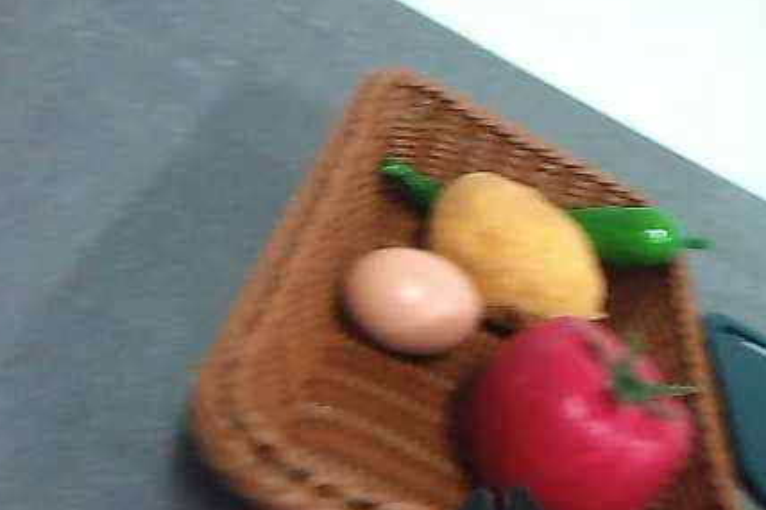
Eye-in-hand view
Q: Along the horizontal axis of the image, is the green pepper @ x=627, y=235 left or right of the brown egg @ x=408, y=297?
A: right
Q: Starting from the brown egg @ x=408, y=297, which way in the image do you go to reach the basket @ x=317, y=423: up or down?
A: down
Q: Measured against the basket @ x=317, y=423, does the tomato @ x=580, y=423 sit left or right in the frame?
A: right
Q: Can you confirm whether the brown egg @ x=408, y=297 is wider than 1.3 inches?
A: yes
